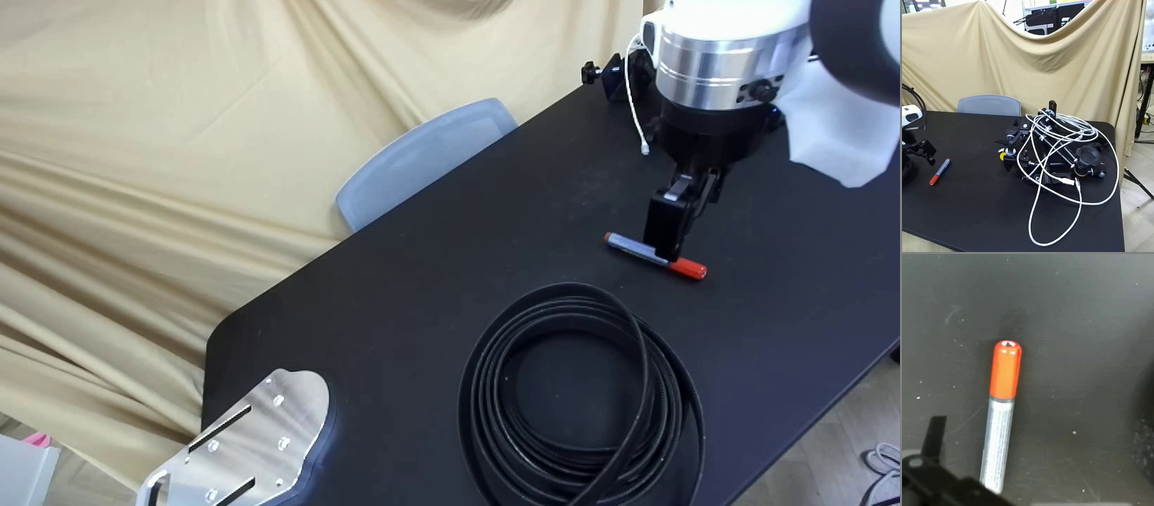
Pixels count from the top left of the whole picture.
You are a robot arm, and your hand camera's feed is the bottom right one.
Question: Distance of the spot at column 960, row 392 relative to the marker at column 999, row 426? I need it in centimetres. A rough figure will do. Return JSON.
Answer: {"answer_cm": 4}

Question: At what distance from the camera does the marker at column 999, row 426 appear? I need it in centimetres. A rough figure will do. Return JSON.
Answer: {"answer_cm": 24}

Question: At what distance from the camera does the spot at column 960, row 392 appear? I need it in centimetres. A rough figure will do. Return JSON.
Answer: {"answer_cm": 25}

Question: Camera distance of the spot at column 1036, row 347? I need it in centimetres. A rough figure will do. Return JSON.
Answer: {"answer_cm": 24}

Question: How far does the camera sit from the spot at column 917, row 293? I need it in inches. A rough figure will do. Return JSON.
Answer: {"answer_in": 8}

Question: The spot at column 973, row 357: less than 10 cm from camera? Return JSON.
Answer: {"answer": false}

